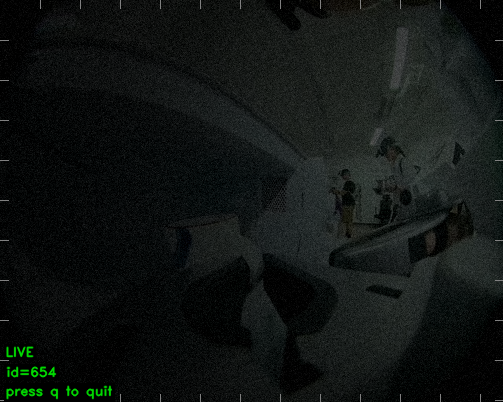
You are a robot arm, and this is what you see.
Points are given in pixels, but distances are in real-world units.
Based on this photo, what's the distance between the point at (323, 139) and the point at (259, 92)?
Roughly 321 cm.
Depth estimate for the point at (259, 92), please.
Roughly 230 cm.
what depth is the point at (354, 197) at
Roughly 223 cm.
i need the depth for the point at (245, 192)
Roughly 23 cm.
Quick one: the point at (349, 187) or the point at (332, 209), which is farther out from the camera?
The point at (349, 187).
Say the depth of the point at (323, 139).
Roughly 407 cm.
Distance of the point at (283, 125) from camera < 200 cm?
No.
